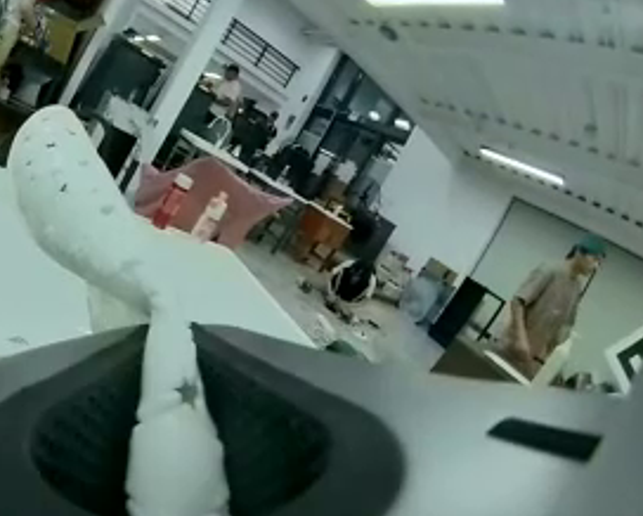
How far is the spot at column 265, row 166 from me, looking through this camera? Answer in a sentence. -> The distance between the lens and the spot at column 265, row 166 is 4.38 meters.
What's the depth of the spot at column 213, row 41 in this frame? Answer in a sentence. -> The photo places the spot at column 213, row 41 at a depth of 2.87 meters.
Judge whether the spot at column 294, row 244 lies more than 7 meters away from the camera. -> No
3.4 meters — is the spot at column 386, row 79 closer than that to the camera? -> No
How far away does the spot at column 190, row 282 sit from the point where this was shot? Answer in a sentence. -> From the lens, the spot at column 190, row 282 is about 0.99 meters away.
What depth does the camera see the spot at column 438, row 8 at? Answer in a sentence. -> The distance from the camera to the spot at column 438, row 8 is 2.85 meters.
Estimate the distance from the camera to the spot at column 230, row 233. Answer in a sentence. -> The photo places the spot at column 230, row 233 at a depth of 1.78 meters.
